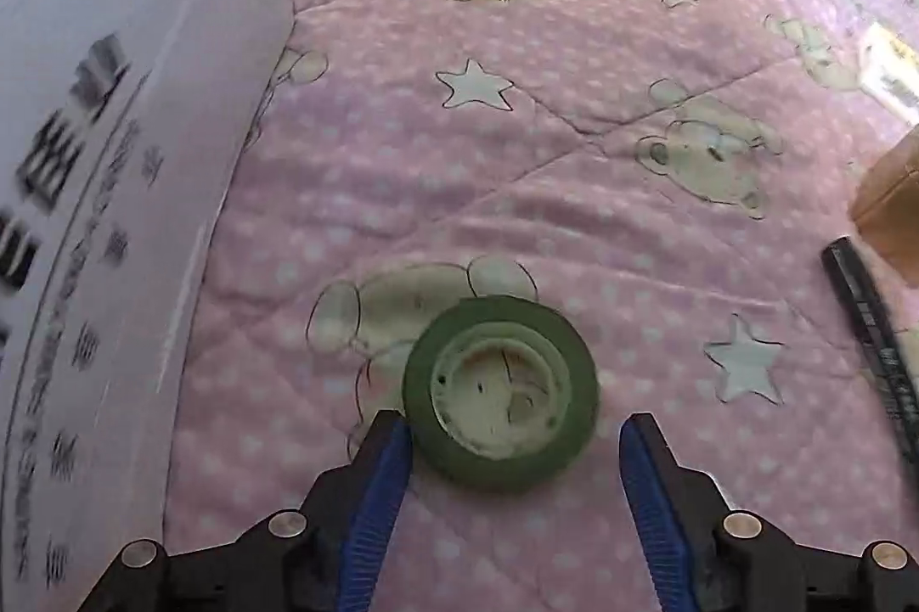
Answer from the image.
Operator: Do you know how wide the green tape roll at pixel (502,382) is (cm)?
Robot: 4.9 cm
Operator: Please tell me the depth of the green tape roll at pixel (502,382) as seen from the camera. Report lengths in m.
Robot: 0.132 m
